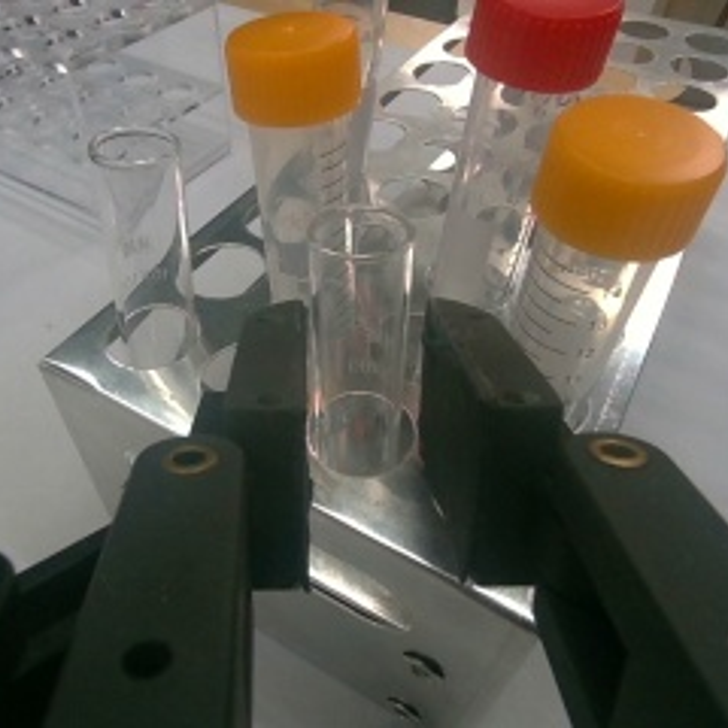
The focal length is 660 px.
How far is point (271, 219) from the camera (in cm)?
11.1
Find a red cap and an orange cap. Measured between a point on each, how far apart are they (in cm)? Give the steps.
Red cap: at (538, 40), depth ≈ 9.2 cm
Orange cap: at (292, 50), depth ≈ 9.5 cm
Offset in the image plane ≈ 3.5 cm
Depth offset = 9.5 - 9.2 = 0.3 cm
Straight-line distance = sqrt(offset in the image plane^2 + depth offset^2) = sqrt(3.5^2 + 0.3^2) = 3.5 cm
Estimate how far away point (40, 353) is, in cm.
23.0
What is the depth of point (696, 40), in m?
0.23
